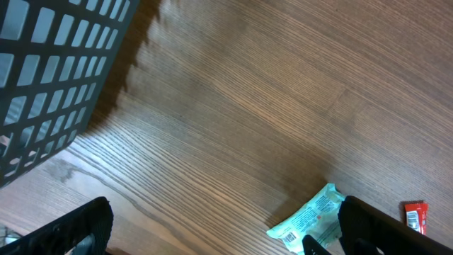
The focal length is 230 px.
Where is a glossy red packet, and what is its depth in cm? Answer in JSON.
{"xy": [415, 209], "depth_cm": 35.2}
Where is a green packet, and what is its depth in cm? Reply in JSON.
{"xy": [313, 222], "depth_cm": 34.6}
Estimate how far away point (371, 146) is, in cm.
33.9
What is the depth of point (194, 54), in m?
0.325
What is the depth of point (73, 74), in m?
0.236
